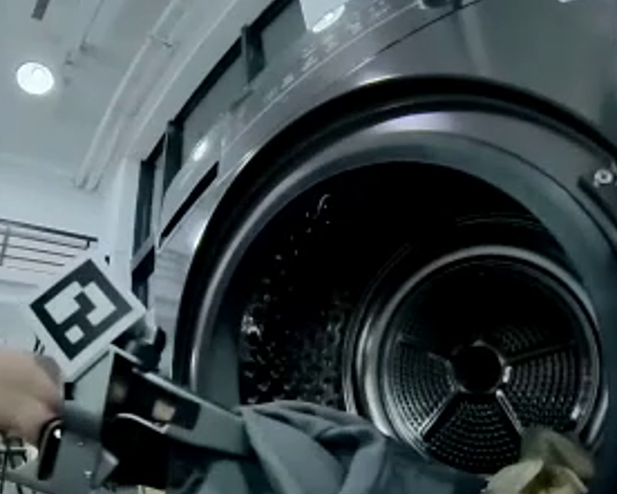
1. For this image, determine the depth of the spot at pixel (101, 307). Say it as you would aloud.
Twenty centimetres
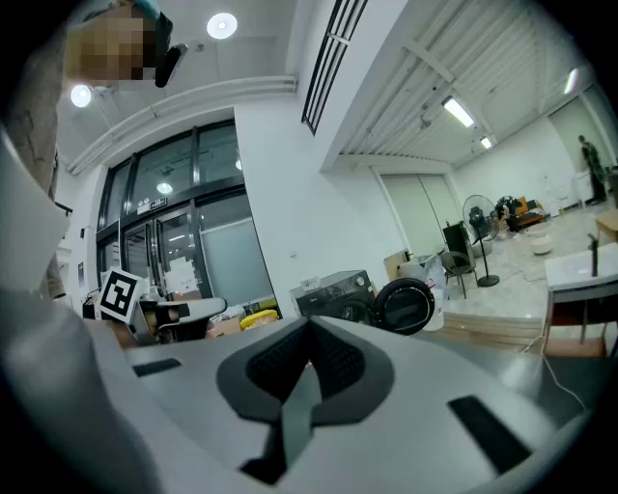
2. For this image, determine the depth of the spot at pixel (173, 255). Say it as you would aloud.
One hundred eighty centimetres
